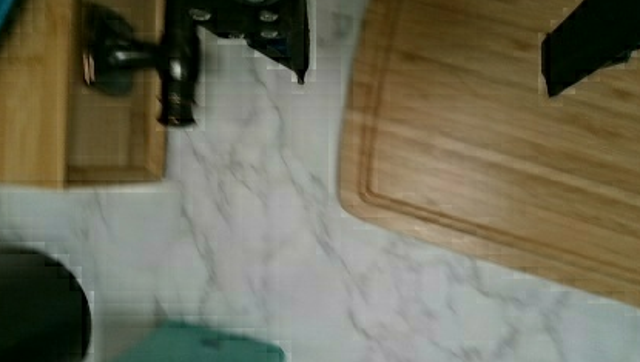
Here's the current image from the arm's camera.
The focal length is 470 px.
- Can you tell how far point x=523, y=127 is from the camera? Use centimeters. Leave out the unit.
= 34.5
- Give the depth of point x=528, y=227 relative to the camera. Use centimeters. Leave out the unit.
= 34.9
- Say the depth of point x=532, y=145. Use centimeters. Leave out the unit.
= 34.5
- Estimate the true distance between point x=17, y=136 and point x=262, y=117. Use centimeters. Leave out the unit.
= 17.0
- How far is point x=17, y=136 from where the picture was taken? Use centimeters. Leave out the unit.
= 27.0
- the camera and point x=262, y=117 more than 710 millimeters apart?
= No
